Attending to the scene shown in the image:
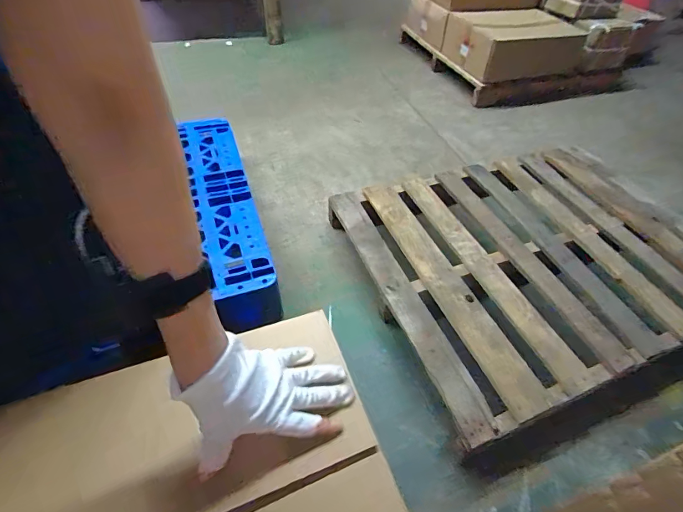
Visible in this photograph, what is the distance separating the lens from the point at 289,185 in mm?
1467

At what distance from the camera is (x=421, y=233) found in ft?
3.849

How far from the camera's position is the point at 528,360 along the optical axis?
891 mm

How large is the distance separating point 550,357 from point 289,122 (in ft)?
6.254

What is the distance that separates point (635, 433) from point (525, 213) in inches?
25.89

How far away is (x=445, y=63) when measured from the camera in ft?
7.049

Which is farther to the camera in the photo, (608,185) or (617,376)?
(608,185)

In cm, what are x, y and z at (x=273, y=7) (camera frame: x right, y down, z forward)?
(-40.1, -147.6, 242.0)

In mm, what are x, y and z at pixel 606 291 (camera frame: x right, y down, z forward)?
(723, 96, 1021)

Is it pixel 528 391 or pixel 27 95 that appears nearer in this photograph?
pixel 27 95

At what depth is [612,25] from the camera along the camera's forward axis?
193.8cm

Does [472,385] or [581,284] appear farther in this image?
[581,284]

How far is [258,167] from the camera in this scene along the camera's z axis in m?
1.516

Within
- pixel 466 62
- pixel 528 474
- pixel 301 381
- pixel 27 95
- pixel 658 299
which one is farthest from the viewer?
pixel 466 62

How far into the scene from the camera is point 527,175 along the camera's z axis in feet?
4.514

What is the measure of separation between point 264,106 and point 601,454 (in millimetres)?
2245

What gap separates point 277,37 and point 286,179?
1.384 metres

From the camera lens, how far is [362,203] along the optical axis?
4.078ft

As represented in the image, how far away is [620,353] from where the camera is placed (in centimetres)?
85.8

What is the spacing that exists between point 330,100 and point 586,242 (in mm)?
1702

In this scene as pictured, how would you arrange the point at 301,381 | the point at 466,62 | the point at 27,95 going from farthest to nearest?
1. the point at 466,62
2. the point at 301,381
3. the point at 27,95

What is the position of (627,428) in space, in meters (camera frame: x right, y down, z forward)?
(0.665, 0.402, 0.867)

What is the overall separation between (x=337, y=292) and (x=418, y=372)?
0.337 metres
